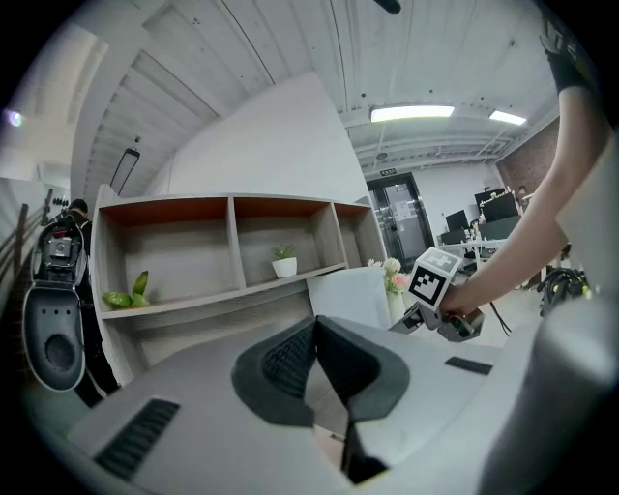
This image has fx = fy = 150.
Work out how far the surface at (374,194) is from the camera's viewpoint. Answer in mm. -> 3212
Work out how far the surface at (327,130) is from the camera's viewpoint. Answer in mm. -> 816
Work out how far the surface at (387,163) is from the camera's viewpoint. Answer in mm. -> 2791
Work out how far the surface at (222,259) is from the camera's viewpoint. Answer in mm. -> 377
